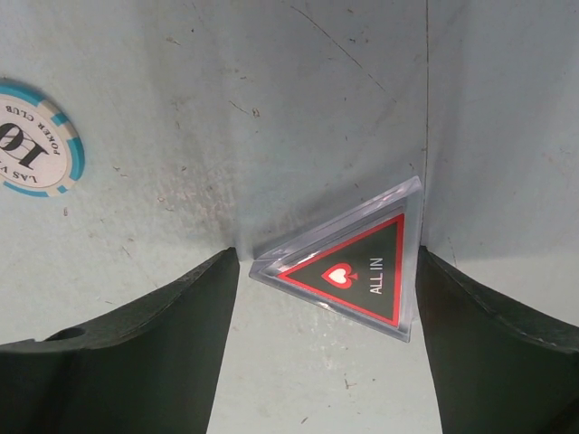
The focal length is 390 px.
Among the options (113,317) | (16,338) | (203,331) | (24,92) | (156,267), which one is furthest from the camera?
(16,338)

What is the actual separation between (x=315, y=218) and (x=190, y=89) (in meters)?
0.06

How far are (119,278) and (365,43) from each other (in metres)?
0.14

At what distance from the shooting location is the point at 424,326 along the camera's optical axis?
0.435 ft

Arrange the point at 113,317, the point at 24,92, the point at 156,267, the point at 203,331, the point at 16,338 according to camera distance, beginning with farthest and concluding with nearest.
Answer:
the point at 16,338 → the point at 156,267 → the point at 24,92 → the point at 203,331 → the point at 113,317

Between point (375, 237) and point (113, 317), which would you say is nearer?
point (113, 317)

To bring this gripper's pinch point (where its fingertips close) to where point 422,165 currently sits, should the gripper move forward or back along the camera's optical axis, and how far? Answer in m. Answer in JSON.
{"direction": "back", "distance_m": 0.022}

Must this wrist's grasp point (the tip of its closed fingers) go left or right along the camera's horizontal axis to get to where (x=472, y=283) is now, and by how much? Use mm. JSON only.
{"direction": "right", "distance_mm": 38}

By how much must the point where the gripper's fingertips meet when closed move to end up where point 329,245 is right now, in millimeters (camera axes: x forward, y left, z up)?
(-6, -1, 6)

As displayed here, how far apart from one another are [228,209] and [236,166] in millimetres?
18

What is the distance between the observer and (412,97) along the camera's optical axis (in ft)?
0.38

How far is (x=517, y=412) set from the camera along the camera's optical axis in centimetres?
6.7

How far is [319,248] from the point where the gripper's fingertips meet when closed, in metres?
0.007

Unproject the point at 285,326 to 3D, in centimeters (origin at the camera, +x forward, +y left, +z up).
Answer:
(17.5, 0.1, -4.9)

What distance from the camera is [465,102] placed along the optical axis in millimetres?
114

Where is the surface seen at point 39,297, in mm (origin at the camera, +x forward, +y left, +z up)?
(186, 112, -36)

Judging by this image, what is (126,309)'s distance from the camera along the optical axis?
0.10 meters

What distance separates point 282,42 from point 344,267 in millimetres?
79

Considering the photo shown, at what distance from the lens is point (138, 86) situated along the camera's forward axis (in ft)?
0.42

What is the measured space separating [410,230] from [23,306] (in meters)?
0.18

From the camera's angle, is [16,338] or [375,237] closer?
[375,237]

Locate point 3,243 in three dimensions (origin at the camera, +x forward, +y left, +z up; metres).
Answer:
(0.172, 0.117, -0.011)

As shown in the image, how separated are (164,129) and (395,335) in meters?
0.12

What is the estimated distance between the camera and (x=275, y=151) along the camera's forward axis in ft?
0.43

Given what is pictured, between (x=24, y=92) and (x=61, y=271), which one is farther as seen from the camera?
(x=61, y=271)

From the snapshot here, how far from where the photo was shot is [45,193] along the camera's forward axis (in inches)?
6.02

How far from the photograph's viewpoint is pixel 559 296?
0.15 metres
